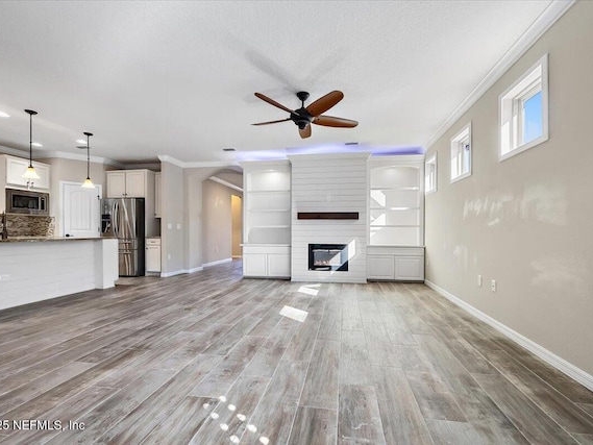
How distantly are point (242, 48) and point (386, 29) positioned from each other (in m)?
1.27

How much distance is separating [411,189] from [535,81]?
3479 mm

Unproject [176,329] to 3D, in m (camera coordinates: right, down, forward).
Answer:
(-1.26, 1.14, 3.06)

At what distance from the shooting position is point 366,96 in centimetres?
359

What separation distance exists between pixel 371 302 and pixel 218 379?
2.76m

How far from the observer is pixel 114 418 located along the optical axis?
5.31 feet

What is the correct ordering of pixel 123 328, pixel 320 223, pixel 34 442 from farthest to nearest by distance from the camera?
1. pixel 320 223
2. pixel 123 328
3. pixel 34 442

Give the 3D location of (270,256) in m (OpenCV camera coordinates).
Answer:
(-0.57, 0.76, 6.34)

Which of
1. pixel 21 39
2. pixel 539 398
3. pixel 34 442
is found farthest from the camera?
pixel 21 39

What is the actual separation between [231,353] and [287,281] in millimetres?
3606

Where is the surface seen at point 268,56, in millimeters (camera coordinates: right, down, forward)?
(-268, -1595, 2764)

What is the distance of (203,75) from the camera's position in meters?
3.12

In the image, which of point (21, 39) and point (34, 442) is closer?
point (34, 442)

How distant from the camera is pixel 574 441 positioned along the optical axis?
1382mm

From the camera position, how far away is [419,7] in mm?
2111

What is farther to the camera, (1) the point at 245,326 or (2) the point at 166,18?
(1) the point at 245,326

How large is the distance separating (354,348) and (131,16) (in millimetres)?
3283

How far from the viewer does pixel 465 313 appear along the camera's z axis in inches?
141

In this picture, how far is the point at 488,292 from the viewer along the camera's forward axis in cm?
315

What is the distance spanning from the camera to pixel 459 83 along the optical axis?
10.7 ft

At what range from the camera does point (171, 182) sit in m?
6.85

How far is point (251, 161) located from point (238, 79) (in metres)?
3.35
